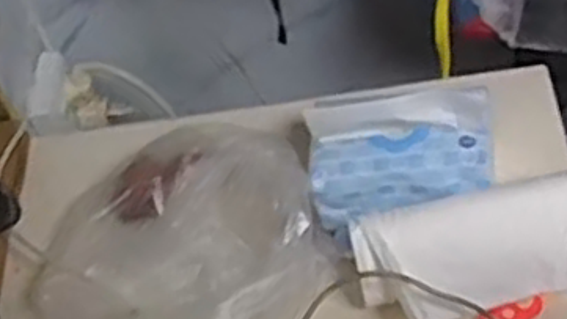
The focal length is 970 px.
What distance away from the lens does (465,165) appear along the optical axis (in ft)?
2.406

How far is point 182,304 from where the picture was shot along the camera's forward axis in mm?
724

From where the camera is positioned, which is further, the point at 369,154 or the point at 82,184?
the point at 82,184

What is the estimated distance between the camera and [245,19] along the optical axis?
101.7cm

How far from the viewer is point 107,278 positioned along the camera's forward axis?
78.8cm

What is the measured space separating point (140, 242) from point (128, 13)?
33.3 cm

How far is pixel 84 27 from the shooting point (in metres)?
1.058

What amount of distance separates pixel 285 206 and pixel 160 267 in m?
0.126

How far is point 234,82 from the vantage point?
1.074 m

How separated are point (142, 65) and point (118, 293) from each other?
1.193 feet

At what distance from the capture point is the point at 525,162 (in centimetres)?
81.8

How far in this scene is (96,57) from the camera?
3.532ft

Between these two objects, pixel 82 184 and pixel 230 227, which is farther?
pixel 82 184

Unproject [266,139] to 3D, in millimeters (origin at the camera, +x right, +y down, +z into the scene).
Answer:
(-13, -16, 757)

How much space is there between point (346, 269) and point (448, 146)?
12.3 centimetres

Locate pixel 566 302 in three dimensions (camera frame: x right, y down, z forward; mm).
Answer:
(208, 106, 704)

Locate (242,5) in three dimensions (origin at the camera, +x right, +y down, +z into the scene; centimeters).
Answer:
(-4.1, -15.7, 100.4)

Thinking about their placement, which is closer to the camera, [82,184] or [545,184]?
[545,184]

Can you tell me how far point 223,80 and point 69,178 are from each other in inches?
9.48

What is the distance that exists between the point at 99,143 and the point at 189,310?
0.789 feet

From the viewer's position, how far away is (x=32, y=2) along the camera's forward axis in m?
1.034
